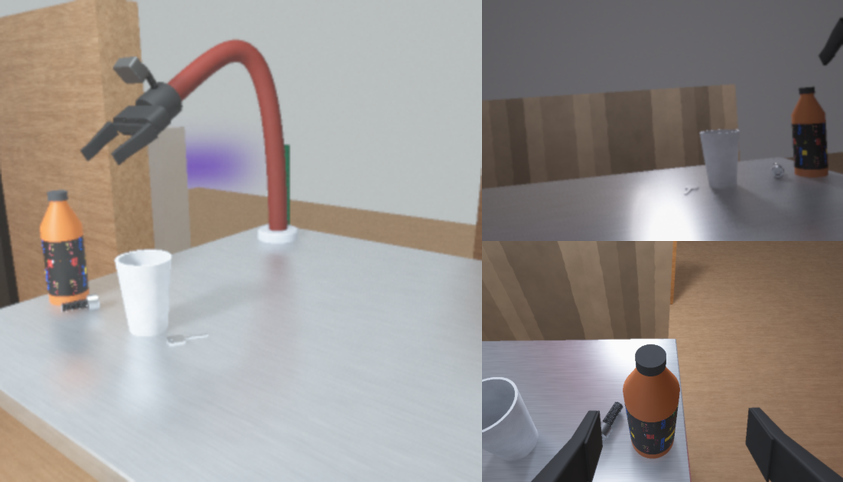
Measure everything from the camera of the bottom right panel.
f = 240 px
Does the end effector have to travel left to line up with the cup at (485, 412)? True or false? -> true
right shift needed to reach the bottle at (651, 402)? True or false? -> false
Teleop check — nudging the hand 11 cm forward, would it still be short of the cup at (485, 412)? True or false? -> true
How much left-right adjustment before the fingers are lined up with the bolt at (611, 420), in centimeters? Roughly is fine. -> 7 cm left
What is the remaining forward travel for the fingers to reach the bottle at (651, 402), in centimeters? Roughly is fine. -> 10 cm
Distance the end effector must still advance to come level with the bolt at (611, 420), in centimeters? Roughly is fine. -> 19 cm
